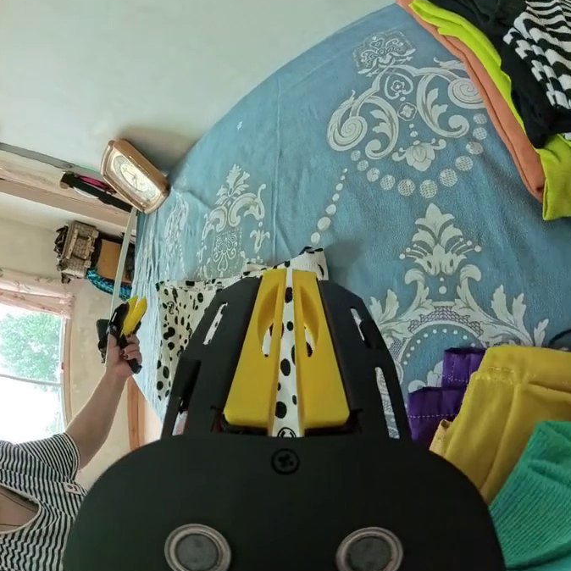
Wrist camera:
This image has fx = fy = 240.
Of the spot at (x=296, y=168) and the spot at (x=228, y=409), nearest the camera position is the spot at (x=228, y=409).
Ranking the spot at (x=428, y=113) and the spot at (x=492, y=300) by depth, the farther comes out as the spot at (x=428, y=113).
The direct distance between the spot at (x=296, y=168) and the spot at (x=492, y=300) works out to 286 mm.
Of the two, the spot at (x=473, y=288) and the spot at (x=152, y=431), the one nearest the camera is the spot at (x=473, y=288).
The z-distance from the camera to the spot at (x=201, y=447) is 47 mm.
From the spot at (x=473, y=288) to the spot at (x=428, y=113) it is 184 mm.
